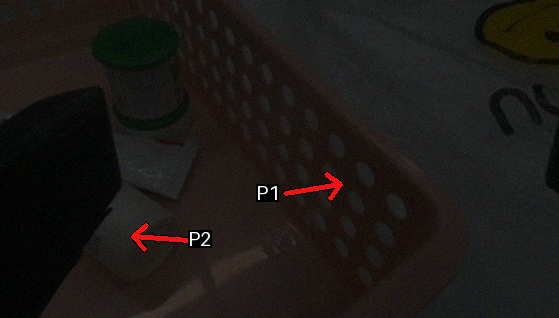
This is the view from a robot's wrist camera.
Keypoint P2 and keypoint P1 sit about eighty-two millimetres from each other.
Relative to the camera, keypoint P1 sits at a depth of one hundred fifty-nine millimetres.
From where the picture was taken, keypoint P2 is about one hundred seventy-four millimetres away.
